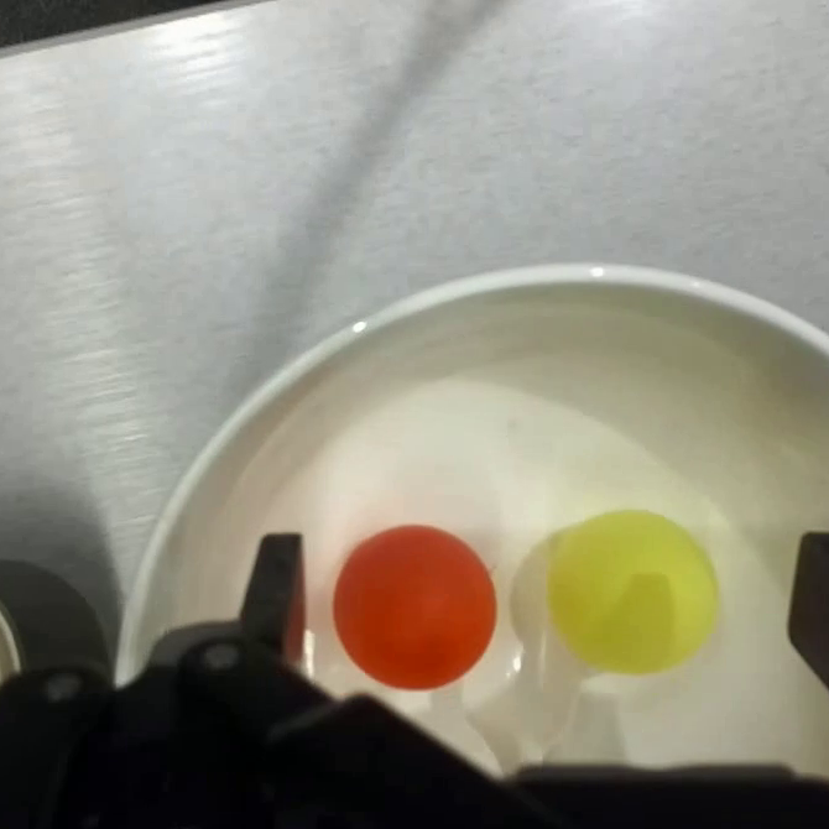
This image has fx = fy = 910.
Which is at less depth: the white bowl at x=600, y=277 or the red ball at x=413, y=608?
the white bowl
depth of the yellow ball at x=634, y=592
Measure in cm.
about 21.3cm
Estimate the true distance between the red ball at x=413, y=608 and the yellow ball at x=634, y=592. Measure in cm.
about 5.2cm
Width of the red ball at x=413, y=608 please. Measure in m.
about 0.039m
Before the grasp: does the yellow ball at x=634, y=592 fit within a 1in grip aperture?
no
